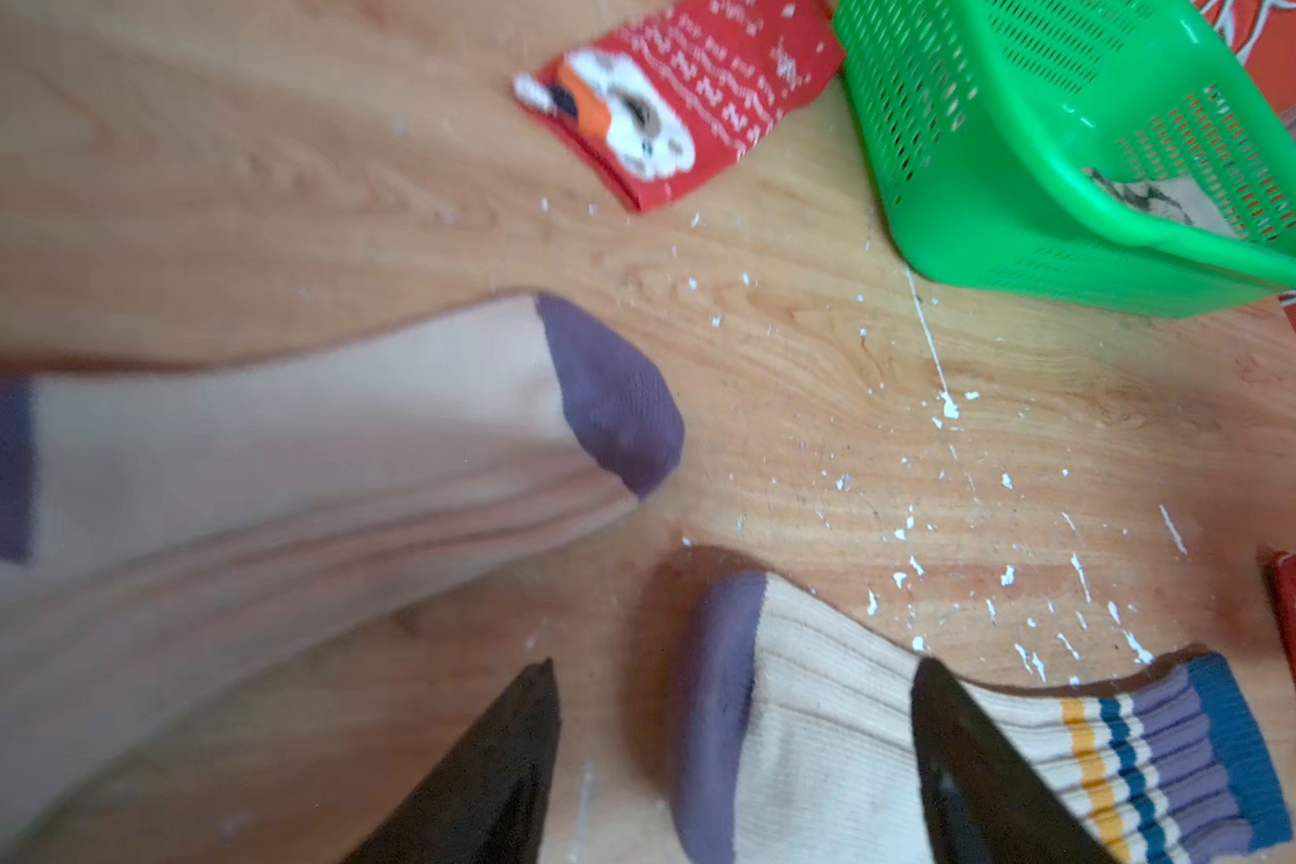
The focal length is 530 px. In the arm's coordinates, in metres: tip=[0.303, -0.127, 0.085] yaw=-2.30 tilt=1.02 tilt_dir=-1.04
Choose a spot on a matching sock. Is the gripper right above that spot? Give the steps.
Matching sock: pixel (330, 441)
Where the gripper would land: (616, 686)
Offset right in the image ≈ -0.085 m
Offset up in the image ≈ 0.056 m
Image right, in the arm's axes = (cos(yaw), sin(yaw)) = (cos(-2.30), sin(-2.30)) = (-0.666, -0.746)
Image up, in the arm's axes = (-sin(yaw), cos(yaw)) = (0.746, -0.666)
Move = offset right · image right + offset up · image up = -0.085 · (-0.666, -0.746) + 0.056 · (0.746, -0.666) = (0.098, 0.026) m
Target = tip + move = (0.303, -0.127) + (0.098, 0.026) = (0.401, -0.101) m
Distance to move = √(0.098² + 0.026²) = 0.101 m
Lined up (within 0.02 m)? 0.101 ≥ 0.02, so no
